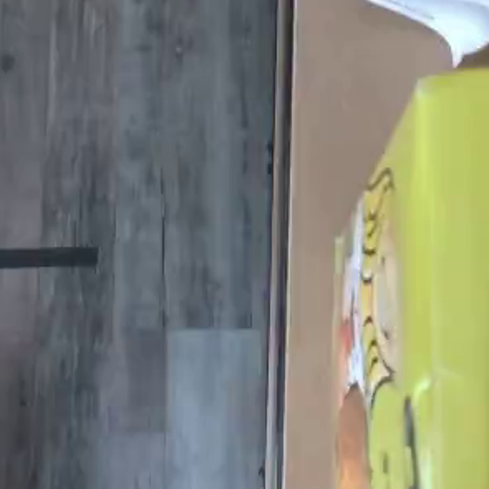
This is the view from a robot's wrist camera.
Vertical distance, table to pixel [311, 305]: 0.0in
